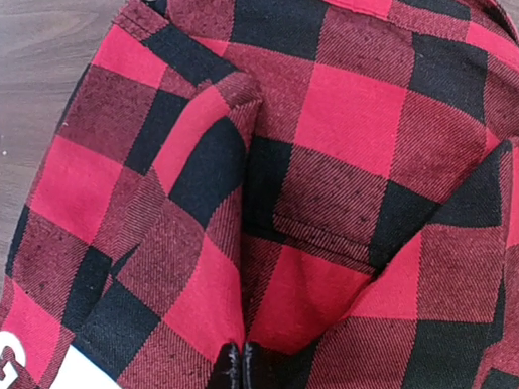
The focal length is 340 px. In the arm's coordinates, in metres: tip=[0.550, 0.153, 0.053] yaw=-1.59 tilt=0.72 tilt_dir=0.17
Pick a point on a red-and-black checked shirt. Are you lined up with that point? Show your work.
Red-and-black checked shirt: pixel (286, 218)
Spot straight below the gripper: (253, 338)
Error right in the image ≈ 0.014 m
Error up in the image ≈ 0.047 m
Image right, in the arm's axes = (cos(yaw), sin(yaw)) = (cos(-1.59), sin(-1.59)) = (-0.019, -1.000)
Image up, in the arm's axes = (-sin(yaw), cos(yaw)) = (1.000, -0.019)
Move = error right × image right + error up × image up = 0.014 × (-0.019, -1.000) + 0.047 × (1.000, -0.019) = (0.047, -0.015) m
New position = tip + move = (0.550, 0.153) + (0.047, -0.015) = (0.597, 0.138) m
Distance to move = √(0.047² + (-0.015)²) = 0.049 m
Lined up (within 0.02 m)? 0.049 ≥ 0.02, so no
